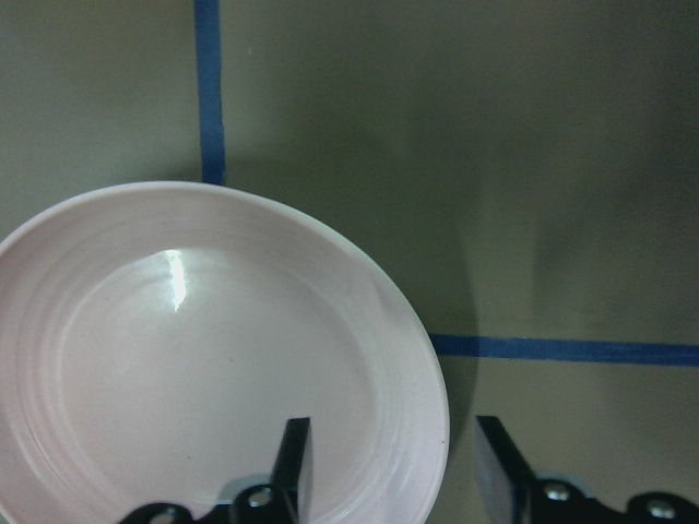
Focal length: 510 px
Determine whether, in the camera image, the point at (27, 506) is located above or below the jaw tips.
below
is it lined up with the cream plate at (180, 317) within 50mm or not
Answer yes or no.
no
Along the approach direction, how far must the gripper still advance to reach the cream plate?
about 80mm
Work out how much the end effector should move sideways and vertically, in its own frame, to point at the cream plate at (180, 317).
left: 93mm, then up: 24mm
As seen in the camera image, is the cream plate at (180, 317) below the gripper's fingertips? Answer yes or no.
no
